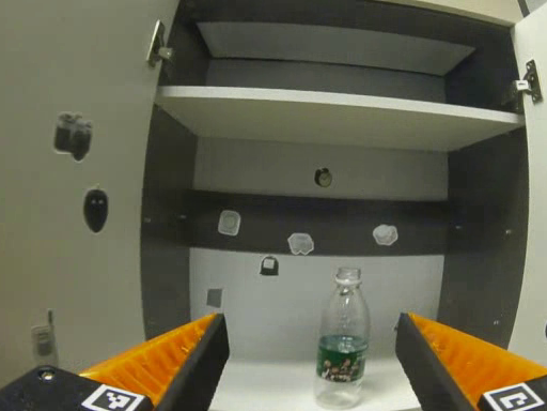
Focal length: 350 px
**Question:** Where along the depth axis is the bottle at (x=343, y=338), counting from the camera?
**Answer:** 37.6 cm.

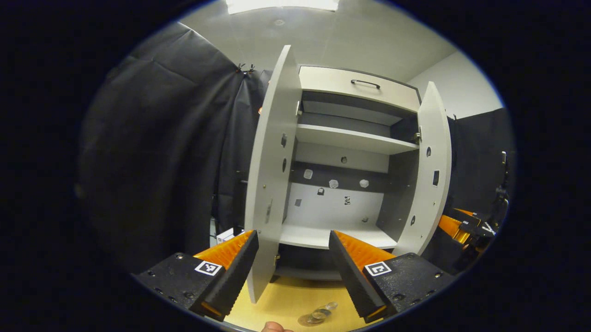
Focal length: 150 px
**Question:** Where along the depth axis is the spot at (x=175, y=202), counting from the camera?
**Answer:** 46.6 cm.

